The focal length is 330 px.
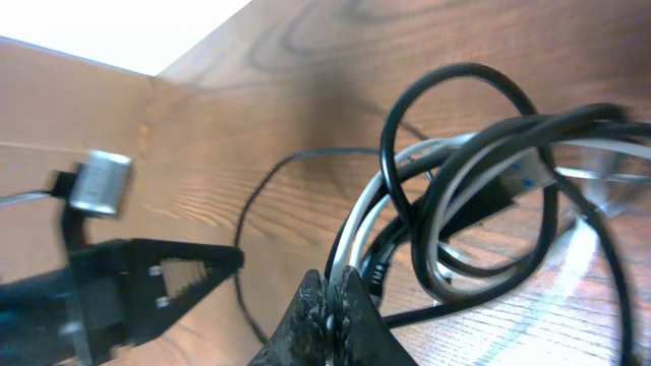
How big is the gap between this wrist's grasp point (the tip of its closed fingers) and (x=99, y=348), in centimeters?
15.6

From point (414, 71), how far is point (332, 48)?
0.115 m

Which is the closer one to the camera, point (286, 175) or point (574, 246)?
point (574, 246)

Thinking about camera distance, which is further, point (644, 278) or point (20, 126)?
point (20, 126)

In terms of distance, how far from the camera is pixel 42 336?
184 millimetres

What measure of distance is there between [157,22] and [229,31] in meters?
0.153

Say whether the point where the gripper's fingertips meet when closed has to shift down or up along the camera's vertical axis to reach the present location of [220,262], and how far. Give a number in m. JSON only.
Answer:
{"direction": "down", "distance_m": 0.026}

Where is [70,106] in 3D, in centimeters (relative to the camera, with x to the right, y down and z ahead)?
(-58.0, -17.3, 75.3)

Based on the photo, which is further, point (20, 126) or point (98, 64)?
point (98, 64)

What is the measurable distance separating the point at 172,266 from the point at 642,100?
294mm

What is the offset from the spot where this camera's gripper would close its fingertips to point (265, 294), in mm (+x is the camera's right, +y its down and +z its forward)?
(-70, 105, 314)

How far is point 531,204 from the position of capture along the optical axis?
0.206 meters

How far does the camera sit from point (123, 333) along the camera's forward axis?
188mm

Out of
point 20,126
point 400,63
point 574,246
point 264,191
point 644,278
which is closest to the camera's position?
point 644,278

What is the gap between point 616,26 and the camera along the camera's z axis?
18.3 cm

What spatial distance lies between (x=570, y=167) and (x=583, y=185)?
1.3 cm

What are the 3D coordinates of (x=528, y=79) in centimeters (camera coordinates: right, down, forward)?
(13.4, -6.6, 21.3)

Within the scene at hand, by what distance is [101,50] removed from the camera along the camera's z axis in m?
0.716

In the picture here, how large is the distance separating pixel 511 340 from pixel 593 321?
47mm

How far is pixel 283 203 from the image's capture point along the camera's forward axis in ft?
1.305

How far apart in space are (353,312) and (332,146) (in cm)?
27.8

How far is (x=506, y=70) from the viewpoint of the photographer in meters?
0.224

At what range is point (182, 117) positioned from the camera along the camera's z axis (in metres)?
0.668

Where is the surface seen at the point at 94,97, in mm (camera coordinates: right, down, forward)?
(-545, -202, 781)

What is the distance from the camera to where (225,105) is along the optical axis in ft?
1.745

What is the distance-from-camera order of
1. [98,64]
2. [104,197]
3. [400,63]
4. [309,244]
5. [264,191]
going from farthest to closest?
[98,64], [264,191], [309,244], [400,63], [104,197]

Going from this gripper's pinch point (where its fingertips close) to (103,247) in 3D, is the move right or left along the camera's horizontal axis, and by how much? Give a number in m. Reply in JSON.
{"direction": "left", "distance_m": 0.130}
